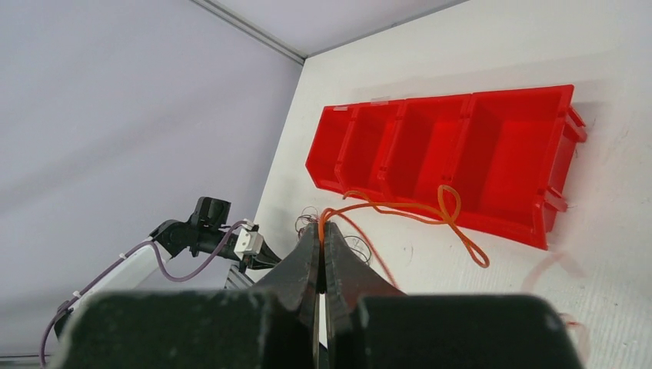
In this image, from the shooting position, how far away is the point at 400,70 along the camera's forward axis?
0.700m

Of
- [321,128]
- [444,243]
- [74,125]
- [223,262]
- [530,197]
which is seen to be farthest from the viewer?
[223,262]

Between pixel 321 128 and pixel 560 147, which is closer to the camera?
pixel 560 147

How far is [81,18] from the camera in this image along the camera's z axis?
2.561 ft

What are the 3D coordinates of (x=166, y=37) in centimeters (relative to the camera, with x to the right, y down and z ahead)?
(-43.2, -40.5, 88.7)

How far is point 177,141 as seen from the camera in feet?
3.084

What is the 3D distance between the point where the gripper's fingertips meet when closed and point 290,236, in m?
0.716

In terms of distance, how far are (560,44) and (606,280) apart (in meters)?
0.315

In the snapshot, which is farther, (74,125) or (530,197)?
(74,125)

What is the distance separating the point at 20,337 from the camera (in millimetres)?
799

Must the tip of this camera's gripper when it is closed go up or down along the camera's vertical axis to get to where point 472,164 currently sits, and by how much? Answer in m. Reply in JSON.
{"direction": "up", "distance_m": 0.049}

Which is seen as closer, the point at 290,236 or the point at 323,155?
the point at 323,155

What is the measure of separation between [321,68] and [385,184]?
0.569 meters

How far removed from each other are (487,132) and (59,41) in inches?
36.92

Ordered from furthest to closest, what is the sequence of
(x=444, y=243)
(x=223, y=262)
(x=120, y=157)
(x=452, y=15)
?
1. (x=223, y=262)
2. (x=120, y=157)
3. (x=452, y=15)
4. (x=444, y=243)

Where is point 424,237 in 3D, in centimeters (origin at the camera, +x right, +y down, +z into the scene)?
(16.0, 8.2, 53.9)

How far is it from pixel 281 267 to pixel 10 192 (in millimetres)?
969

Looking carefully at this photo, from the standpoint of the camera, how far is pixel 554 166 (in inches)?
14.51

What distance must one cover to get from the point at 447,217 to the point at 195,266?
805 millimetres

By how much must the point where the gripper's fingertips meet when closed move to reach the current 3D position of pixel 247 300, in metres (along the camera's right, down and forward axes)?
(-0.006, -0.007, -0.117)

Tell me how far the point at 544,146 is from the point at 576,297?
0.187 m

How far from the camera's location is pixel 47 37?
0.751 m

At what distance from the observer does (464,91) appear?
56.0cm

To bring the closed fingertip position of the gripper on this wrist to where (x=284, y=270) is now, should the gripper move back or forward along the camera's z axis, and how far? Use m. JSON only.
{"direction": "back", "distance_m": 0.061}

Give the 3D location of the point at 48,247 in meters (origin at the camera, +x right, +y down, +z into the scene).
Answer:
(-0.680, 0.148, 0.804)

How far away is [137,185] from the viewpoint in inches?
35.28

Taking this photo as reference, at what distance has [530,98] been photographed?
0.395 meters
